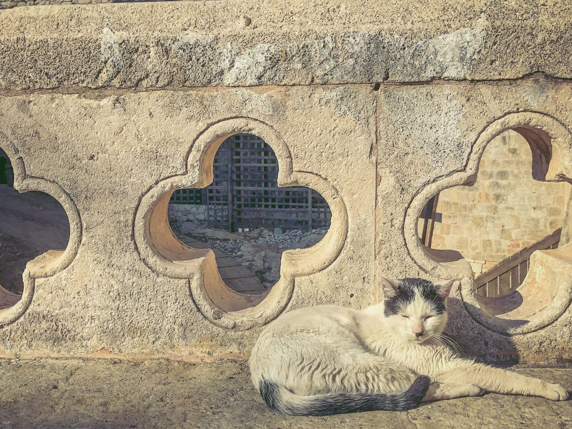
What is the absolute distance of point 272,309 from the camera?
279cm

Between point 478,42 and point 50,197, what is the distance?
1218cm

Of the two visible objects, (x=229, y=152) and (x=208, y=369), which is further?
(x=229, y=152)

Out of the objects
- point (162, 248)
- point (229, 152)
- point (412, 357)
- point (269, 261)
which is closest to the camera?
point (412, 357)

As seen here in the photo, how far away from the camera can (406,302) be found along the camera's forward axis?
247 cm

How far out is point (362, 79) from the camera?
2.64 m

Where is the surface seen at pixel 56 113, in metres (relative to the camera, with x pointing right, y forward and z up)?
(-1.15, 2.70, 0.50)

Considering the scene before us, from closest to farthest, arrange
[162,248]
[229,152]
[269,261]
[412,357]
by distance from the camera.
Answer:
1. [412,357]
2. [162,248]
3. [269,261]
4. [229,152]

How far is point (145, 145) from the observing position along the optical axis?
8.88 ft

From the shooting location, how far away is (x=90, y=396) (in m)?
2.40

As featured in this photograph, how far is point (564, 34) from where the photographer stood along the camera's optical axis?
2585 millimetres

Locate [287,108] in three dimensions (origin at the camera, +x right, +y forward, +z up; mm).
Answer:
(6, 2678, 511)

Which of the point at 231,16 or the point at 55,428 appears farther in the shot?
the point at 231,16

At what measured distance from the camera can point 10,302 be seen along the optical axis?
3.10 m

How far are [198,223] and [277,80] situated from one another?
1147 cm

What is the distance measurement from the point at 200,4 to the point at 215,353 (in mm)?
1755

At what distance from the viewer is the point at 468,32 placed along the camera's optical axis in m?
2.60

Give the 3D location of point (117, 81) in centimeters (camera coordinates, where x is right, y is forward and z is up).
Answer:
(-82, 265, 65)

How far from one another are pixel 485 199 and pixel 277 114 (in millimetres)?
7958

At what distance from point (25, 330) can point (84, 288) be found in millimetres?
403

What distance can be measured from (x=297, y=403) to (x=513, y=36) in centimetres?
189

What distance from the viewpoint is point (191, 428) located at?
2.12 metres

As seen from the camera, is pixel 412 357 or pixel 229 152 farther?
pixel 229 152
